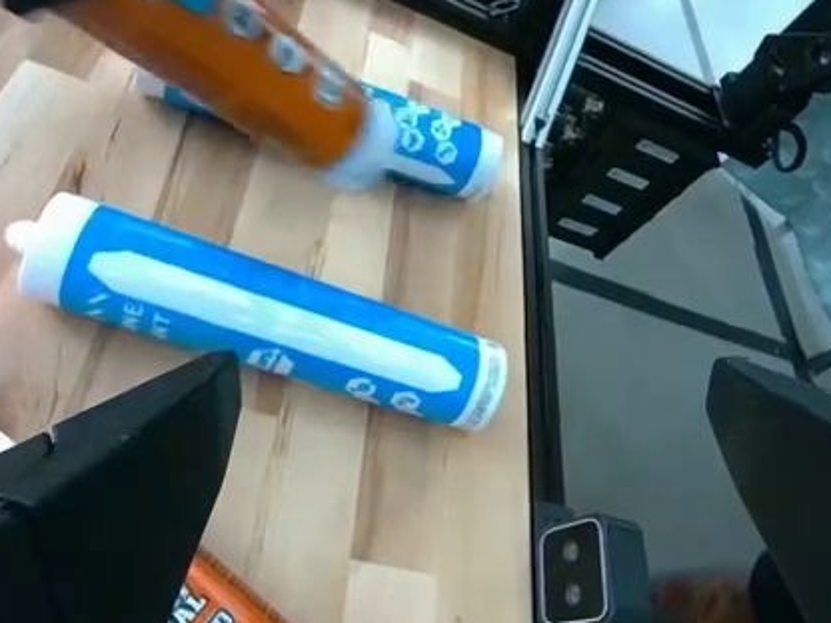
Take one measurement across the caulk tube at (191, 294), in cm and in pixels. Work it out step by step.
True size ≈ 23.7 cm
Edge pixels: (9, 231), (500, 401)
Apparent size = sqrt((500 - 9)^2 + (401 - 231)^2) = 520 px
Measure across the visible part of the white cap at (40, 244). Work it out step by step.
True size ≈ 4.5 cm
Edge pixels: (21, 291), (62, 192)
Apparent size = sqrt((62 - 21)^2 + (291 - 192)^2) = 107 px
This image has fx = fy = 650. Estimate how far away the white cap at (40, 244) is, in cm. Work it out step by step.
Distance from the camera = focal length * true size / apparent size = 650 * 4.5 / 107 = 27.3 cm
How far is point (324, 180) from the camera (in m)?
0.397
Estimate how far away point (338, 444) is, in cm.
31.2
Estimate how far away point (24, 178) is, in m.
0.315
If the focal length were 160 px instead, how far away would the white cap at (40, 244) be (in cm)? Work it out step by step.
Distance from the camera = focal length * true size / apparent size = 160 * 4.5 / 107 = 6.7 cm
